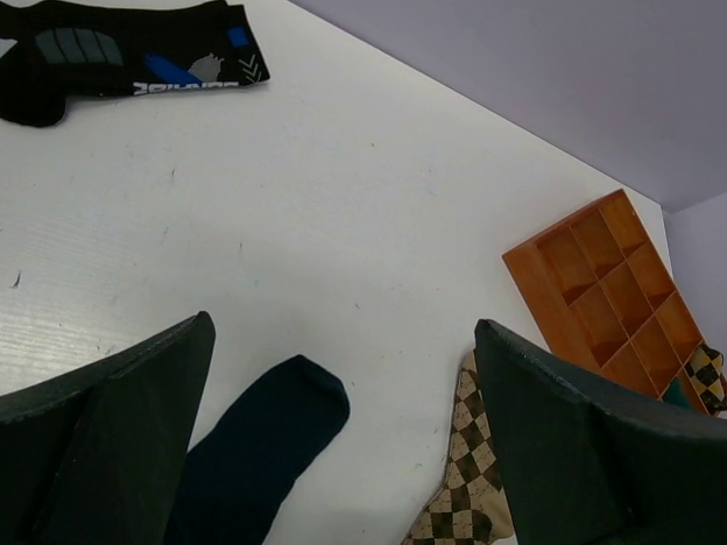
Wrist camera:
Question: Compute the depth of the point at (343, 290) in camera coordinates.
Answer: 450 millimeters

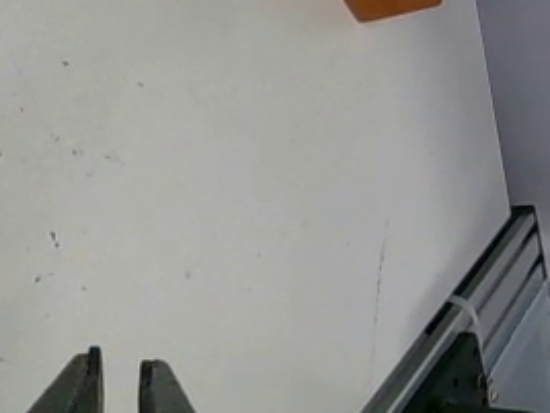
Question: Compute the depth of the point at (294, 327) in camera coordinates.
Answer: 408 millimeters

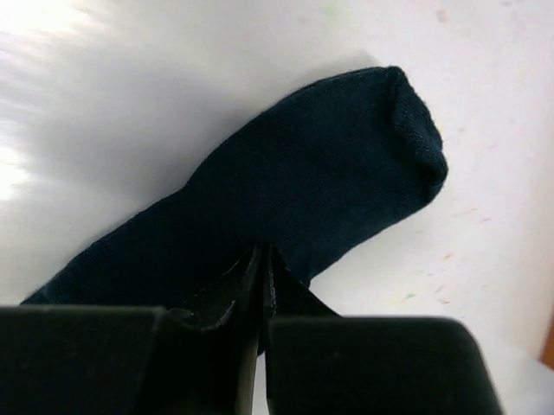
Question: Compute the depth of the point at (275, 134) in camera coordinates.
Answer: 134 millimeters

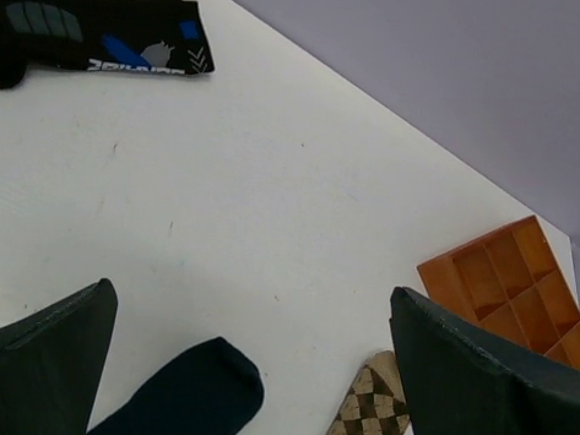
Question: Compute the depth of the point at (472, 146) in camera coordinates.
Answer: 743 millimeters

